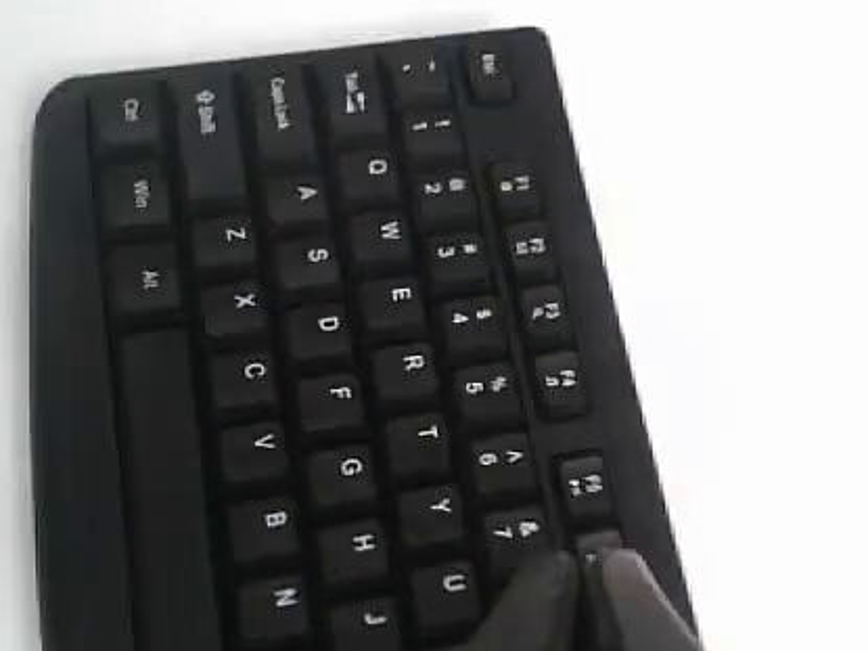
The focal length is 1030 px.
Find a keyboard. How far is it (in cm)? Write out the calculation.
Location: (300, 394)
Opposite edges: (36, 511), (647, 442)
Apparent size = sqrt((647 - 36)**2 + (511 - 442)**2) = 615 px
Real size ~ 14.3 cm
Depth = focal length * real size / apparent size = 1030 * 14.3 / 615 = 23.9 cm
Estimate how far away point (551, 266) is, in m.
0.26
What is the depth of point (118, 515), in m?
0.24
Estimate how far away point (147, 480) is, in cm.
23.7
